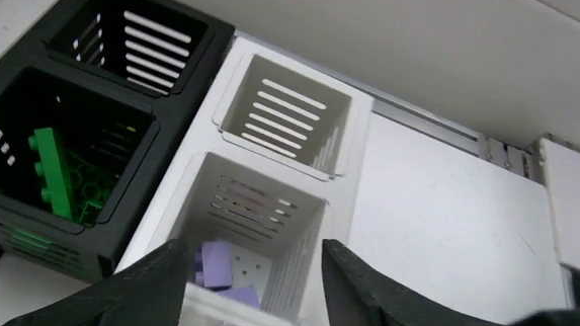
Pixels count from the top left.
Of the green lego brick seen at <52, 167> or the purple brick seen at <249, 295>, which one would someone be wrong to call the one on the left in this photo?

the purple brick

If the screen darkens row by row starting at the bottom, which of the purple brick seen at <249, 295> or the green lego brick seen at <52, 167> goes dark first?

the purple brick

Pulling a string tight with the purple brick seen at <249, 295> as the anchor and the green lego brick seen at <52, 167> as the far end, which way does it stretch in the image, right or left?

left

